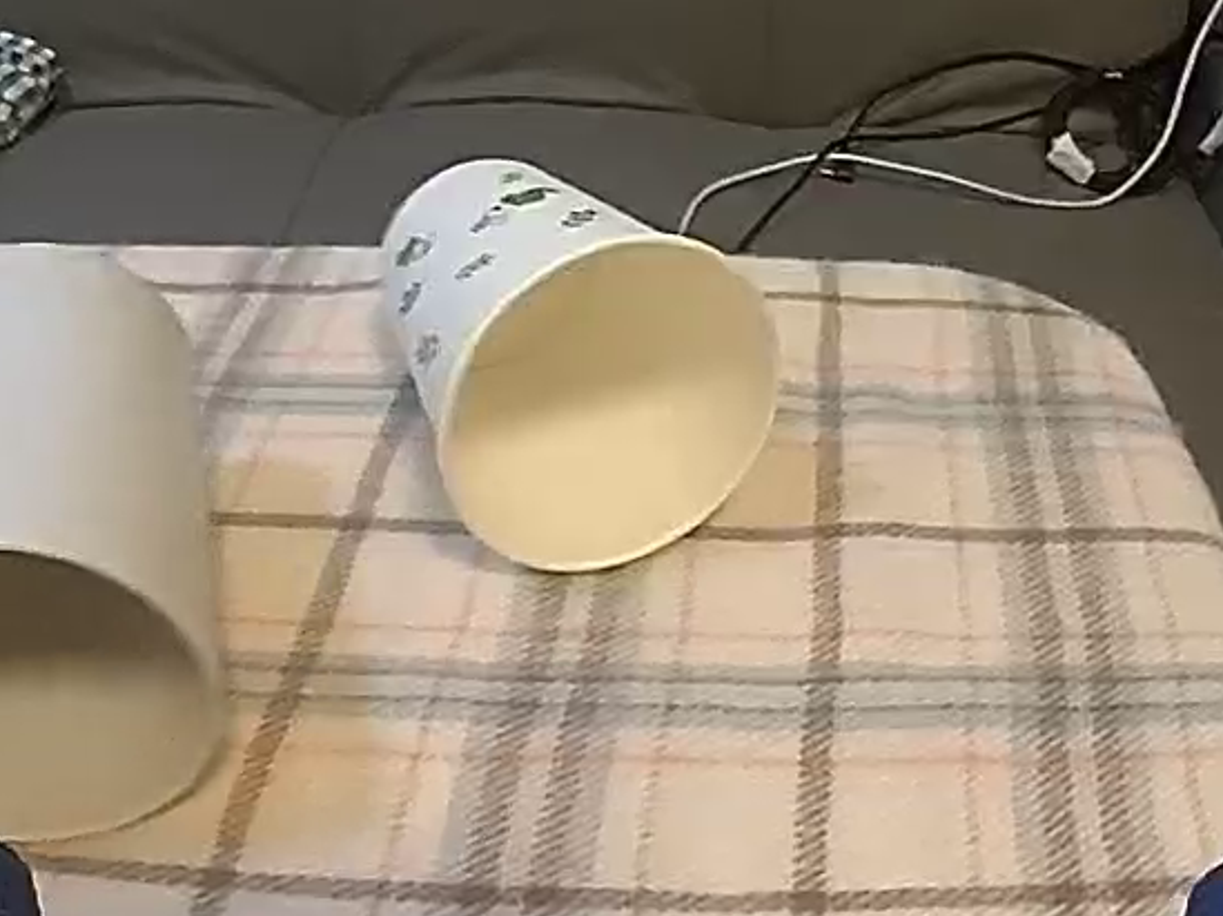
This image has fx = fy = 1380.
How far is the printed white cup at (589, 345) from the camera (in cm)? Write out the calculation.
Real size ≈ 6.8 cm
Edges: (424, 406), (752, 286)
Size in the image = √((752 − 424)² + (406 − 286)²) = 349 px
Distance = focal length × real size ÷ size in the image = 1380 × 6.8 ÷ 349 = 26.9 cm
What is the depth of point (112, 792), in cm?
22.6
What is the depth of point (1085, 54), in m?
0.88
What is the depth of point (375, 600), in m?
0.28
